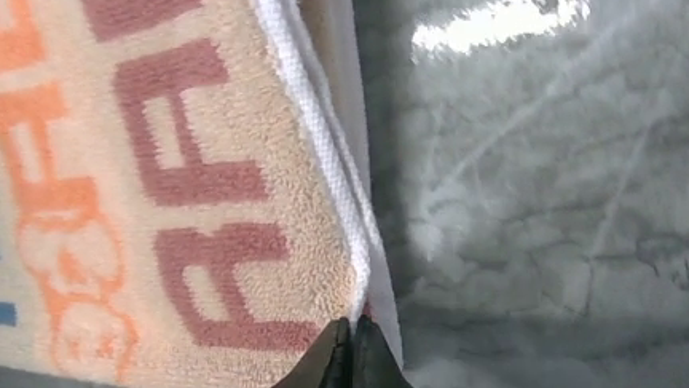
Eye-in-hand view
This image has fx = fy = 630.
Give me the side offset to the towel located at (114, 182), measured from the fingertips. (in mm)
65 mm to the left
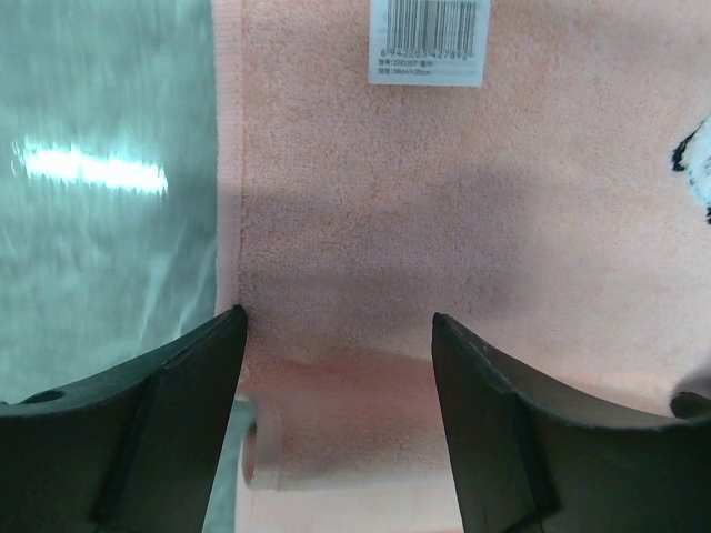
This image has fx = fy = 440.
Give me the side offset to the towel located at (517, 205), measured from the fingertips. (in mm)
61 mm to the right
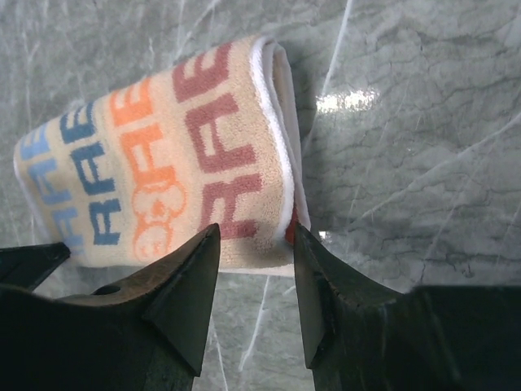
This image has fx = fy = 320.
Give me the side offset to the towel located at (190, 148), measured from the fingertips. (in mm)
38 mm to the left
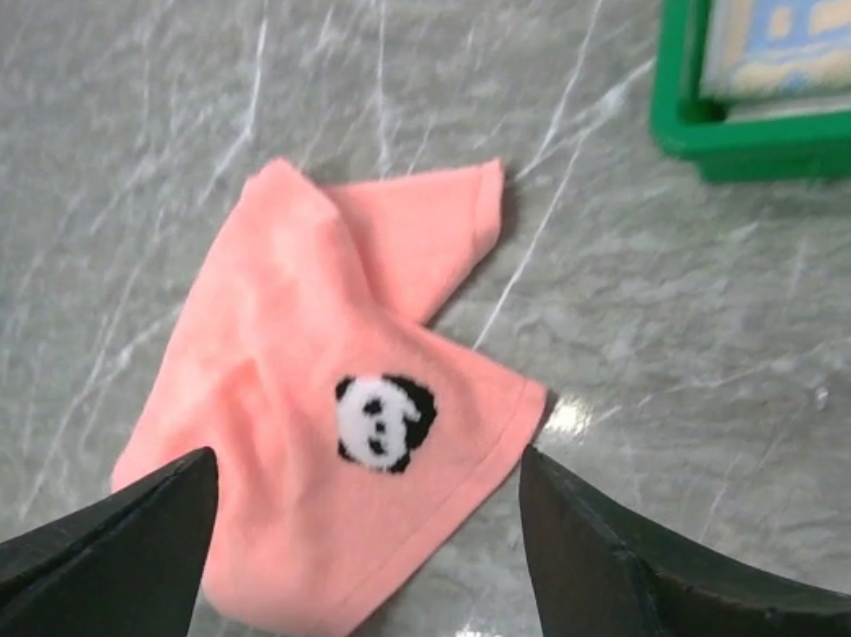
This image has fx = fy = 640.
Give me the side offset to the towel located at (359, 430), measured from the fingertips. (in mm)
12 mm to the left
